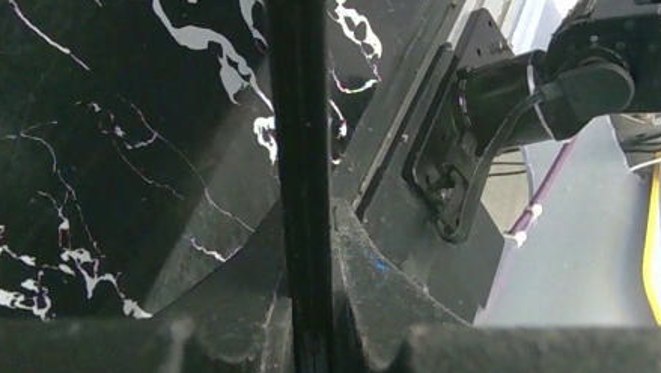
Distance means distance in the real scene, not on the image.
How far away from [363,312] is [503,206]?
0.436 m

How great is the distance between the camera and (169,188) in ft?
0.905

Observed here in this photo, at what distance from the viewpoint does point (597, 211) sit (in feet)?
2.109

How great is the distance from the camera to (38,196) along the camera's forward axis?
9.19 inches

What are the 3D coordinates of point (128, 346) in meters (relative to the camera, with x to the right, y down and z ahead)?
(-0.010, 0.008, 0.033)

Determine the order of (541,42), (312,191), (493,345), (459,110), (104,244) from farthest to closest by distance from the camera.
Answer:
(541,42)
(459,110)
(104,244)
(312,191)
(493,345)

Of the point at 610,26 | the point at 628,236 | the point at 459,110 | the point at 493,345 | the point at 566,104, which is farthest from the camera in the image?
the point at 628,236

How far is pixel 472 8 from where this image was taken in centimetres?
51.9

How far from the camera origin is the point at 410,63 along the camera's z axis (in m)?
0.436

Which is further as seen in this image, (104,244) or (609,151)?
(609,151)

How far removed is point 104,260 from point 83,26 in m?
0.094

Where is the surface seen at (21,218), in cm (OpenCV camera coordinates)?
(-10.8, 1.1, 22.8)

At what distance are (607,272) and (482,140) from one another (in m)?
0.269

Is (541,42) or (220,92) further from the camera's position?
(541,42)

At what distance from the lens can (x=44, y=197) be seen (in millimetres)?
235

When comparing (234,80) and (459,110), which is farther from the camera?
(459,110)

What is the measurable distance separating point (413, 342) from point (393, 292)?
0.184ft

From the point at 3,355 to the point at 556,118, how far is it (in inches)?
16.04

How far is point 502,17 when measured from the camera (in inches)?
21.95

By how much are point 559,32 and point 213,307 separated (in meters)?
0.363

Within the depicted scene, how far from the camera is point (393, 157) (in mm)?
400

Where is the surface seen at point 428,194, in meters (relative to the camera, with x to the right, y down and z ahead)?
(0.061, 0.004, 0.410)

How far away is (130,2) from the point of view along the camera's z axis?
0.904 ft
